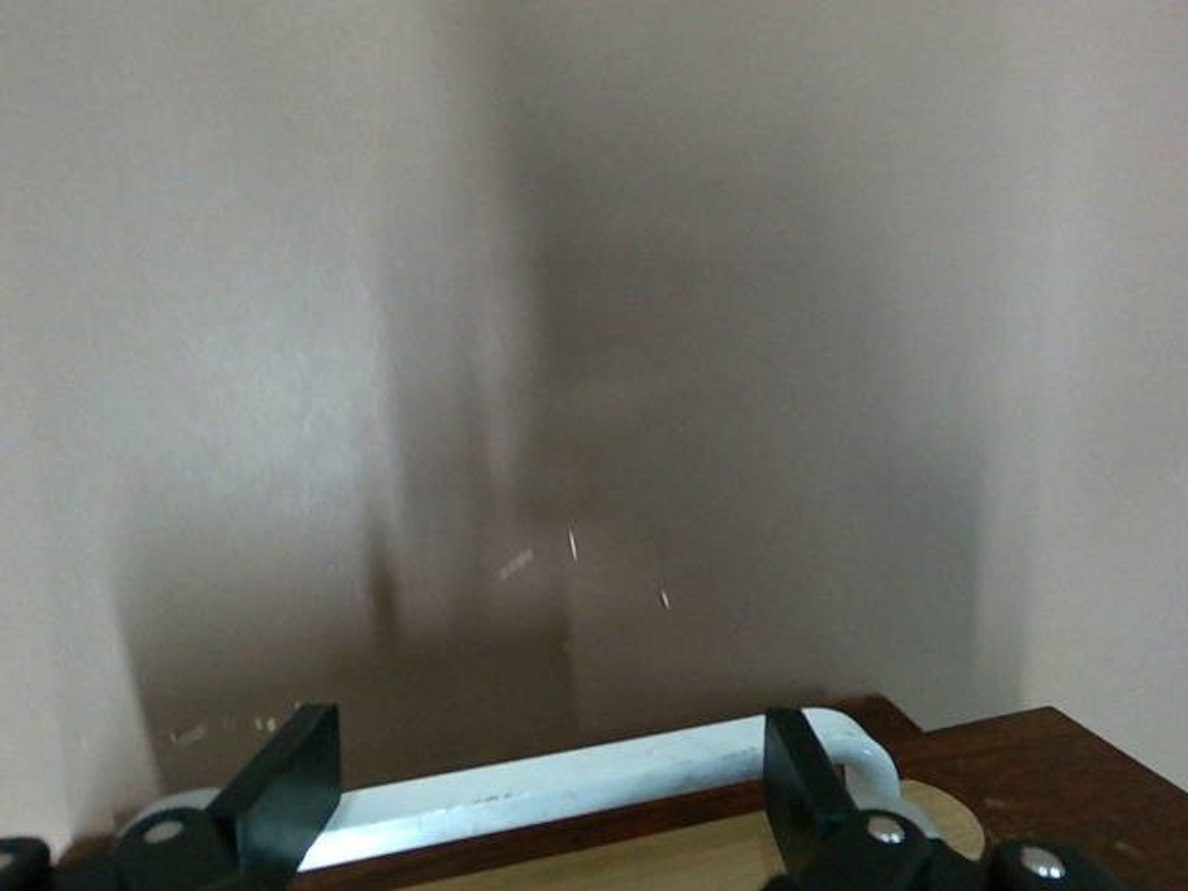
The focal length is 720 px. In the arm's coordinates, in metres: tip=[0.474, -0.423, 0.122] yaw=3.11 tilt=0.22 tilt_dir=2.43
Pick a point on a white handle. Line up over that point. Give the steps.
White handle: pixel (594, 780)
Where the gripper would land: (554, 725)
Gap right in the image ~ 0.006 m
Gap up in the image ~ -0.005 m
Image right, in the arm's axes = (cos(yaw), sin(yaw)) = (cos(3.11), sin(3.11)) = (-1.000, 0.032)
Image up, in the arm's axes = (-sin(yaw), cos(yaw)) = (-0.032, -1.000)
Move = gap right * image right + gap up * image up = 0.006 * (-1.000, 0.032) + (-0.005) * (-0.032, -1.000) = (-0.006, 0.005) m
Target = tip + move = (0.474, -0.423) + (-0.006, 0.005) = (0.468, -0.418) m
Distance to move = sqrt((-0.006)**2 + 0.005**2) = 0.008 m
Lined up already (within 0.02 m)? 0.008 < 0.02, so yes
